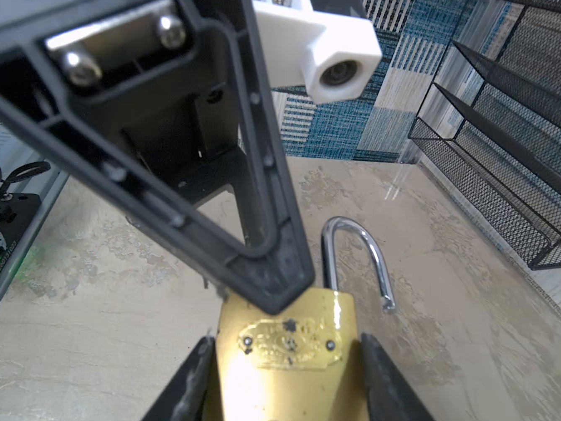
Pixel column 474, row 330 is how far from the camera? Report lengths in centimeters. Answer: 37.5
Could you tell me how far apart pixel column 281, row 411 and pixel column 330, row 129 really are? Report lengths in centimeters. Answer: 63.9
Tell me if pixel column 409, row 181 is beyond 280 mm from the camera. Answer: Yes.
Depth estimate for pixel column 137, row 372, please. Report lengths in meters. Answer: 0.271
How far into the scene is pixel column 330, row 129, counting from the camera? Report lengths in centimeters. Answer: 66.3
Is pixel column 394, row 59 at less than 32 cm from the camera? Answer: No.
